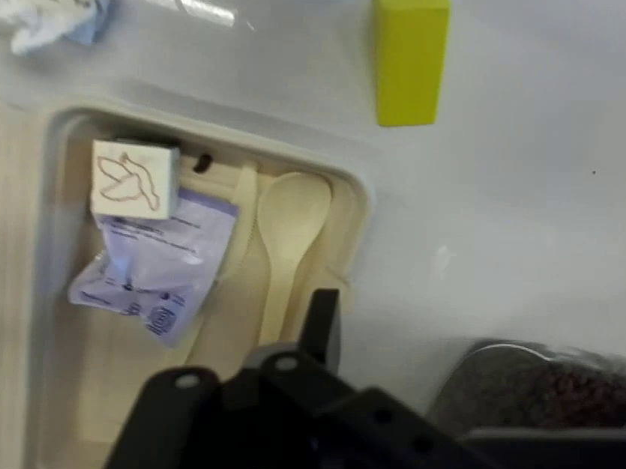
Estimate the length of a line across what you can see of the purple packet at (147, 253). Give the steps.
Actual span ≈ 5.4 cm
Edge pixels: (102, 237), (214, 279)
Apparent span = √((214 - 102)² + (279 - 237)²) = 120 px
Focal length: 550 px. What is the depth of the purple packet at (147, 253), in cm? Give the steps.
Distance from the camera = focal length × actual span / apparent span = 550 × 5.4 / 120 = 24.8 cm
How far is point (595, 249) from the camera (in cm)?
33.3
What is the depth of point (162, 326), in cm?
28.5
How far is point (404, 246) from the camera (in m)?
0.308
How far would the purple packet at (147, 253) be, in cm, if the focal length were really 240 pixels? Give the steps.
Distance from the camera = focal length × actual span / apparent span = 240 × 5.4 / 120 = 10.8 cm
